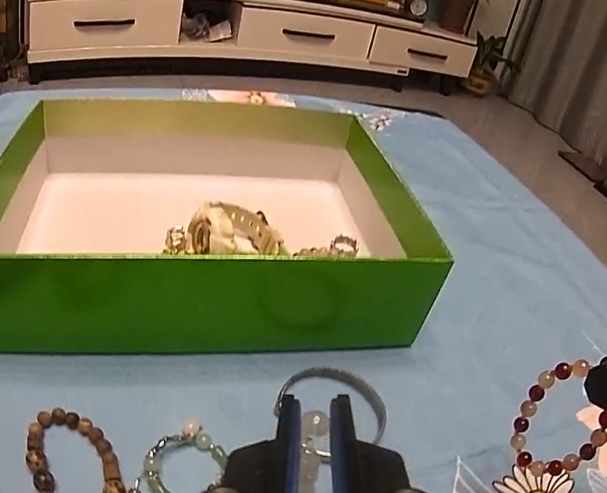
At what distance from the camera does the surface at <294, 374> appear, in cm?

about 26.8 cm

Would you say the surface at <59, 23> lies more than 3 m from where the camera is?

no

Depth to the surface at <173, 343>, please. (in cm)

about 25.7 cm

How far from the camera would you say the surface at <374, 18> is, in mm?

about 1924 mm

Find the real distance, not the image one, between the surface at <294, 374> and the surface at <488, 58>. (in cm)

about 270.4 cm

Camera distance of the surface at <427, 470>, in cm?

about 23.3 cm

